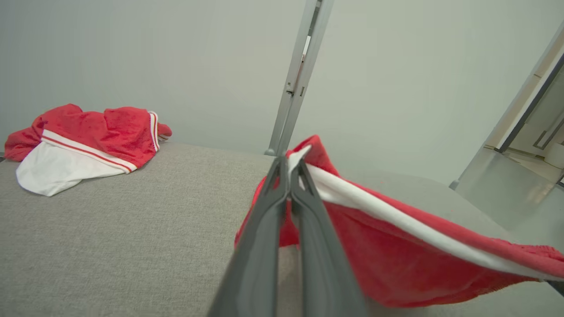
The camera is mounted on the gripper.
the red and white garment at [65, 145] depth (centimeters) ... 33.0
